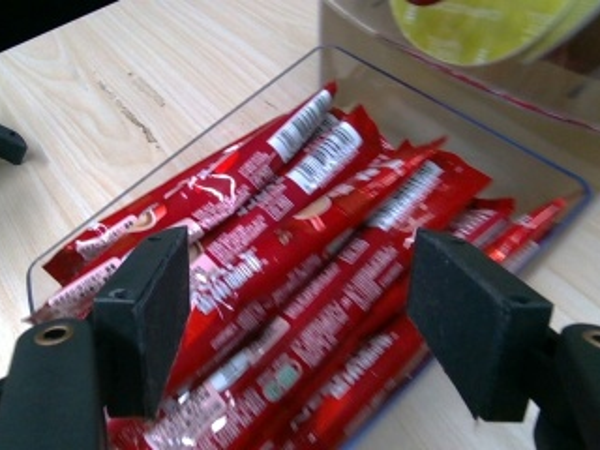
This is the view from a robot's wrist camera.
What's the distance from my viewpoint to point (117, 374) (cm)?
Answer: 6.6 centimeters
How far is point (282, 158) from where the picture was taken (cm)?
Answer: 16.4 centimeters
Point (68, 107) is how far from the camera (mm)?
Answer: 292 millimeters
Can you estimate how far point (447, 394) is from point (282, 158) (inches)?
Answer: 4.8 inches
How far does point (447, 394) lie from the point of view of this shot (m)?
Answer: 0.179 meters
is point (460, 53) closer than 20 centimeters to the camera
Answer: Yes
